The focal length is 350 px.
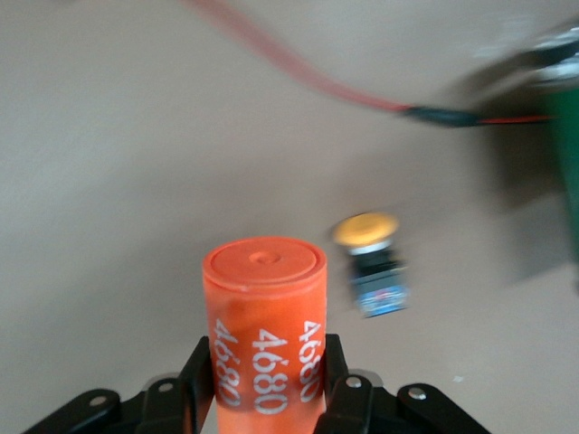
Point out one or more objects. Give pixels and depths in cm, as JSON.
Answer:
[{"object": "orange cylinder", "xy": [264, 325], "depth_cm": 11.3}]

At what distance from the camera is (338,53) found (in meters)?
0.236

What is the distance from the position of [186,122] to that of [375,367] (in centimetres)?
27.6

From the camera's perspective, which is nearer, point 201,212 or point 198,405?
point 198,405

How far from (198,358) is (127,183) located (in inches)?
6.72

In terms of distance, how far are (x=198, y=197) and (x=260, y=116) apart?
77 millimetres

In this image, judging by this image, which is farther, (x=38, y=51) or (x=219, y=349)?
(x=38, y=51)

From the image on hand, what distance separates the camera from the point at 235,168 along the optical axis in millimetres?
260

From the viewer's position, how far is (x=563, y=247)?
0.979ft

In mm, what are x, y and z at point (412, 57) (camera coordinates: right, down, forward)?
(82, -112, 239)

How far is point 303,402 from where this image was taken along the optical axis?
128 millimetres

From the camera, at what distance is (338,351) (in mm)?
141

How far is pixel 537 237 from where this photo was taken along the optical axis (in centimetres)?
29.3

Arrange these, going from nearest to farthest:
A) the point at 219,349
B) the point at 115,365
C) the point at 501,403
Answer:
the point at 219,349 < the point at 115,365 < the point at 501,403

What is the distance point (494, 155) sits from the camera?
266 millimetres

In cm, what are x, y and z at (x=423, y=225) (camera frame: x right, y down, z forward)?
(10.7, 0.4, 28.6)

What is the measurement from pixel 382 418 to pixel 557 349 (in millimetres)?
337

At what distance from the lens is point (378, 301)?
0.902 ft
